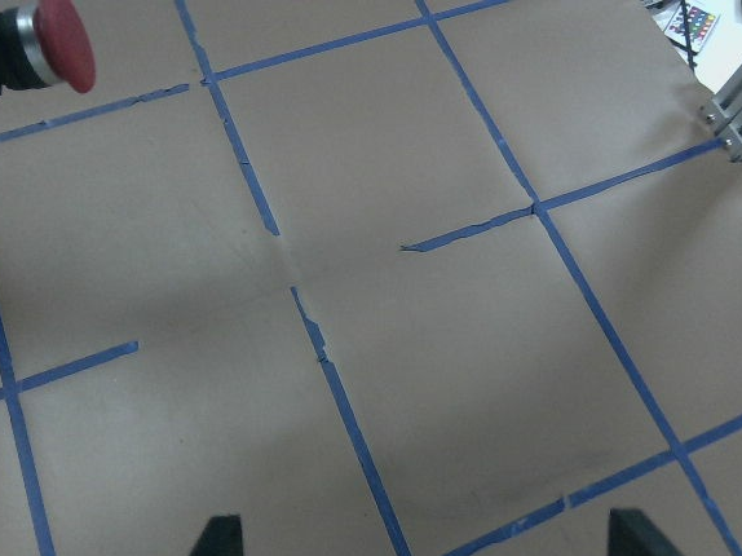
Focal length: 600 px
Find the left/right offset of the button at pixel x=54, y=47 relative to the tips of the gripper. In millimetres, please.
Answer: Left: 135 millimetres
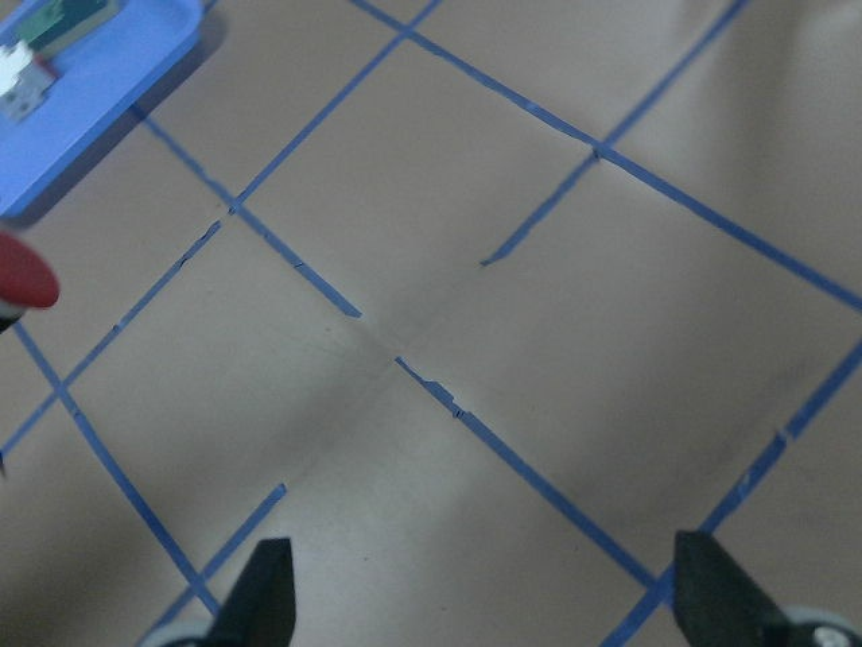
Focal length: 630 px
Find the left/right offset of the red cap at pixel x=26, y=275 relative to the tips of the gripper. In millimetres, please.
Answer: Left: 170 millimetres
